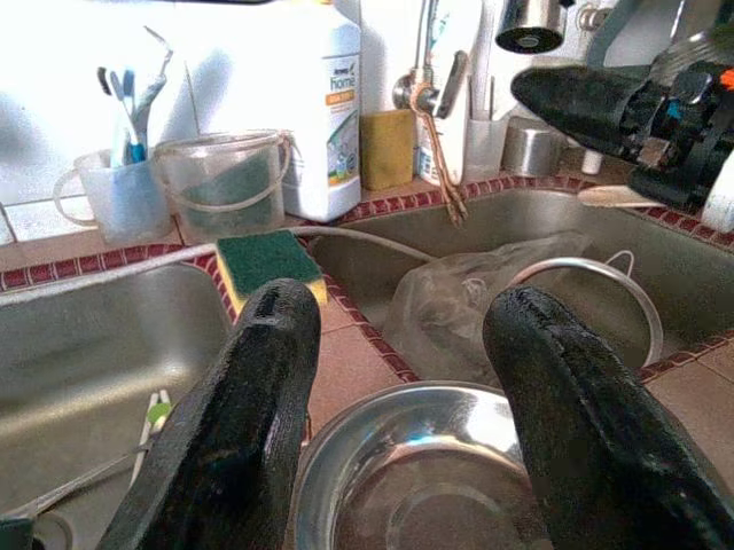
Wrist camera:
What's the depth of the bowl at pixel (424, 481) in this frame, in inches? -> 8.8in
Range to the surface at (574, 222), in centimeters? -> 62.2cm
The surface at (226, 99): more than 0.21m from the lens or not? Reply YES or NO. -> YES
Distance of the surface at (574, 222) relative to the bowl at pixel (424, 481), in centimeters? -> 49.7cm
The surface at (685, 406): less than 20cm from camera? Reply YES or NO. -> NO
